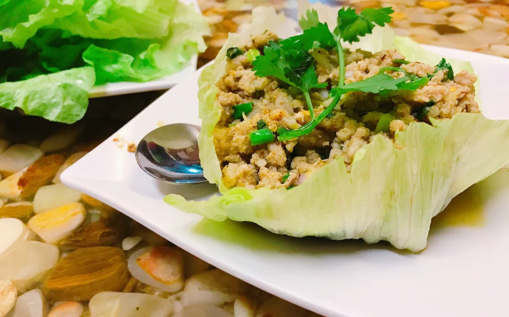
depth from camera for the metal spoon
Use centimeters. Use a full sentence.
The camera's distance to the metal spoon comes out to 23.1 cm.
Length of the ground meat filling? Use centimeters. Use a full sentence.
Taking its longest dimension, the ground meat filling measures about 10.5 cm.
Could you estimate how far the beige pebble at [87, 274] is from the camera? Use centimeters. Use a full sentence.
The estimated depth of the beige pebble at [87, 274] from the camera is 20.5 cm.
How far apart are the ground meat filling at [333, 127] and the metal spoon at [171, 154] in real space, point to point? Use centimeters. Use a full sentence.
The real-world distance between the ground meat filling at [333, 127] and the metal spoon at [171, 154] is approximately 7.2 cm.
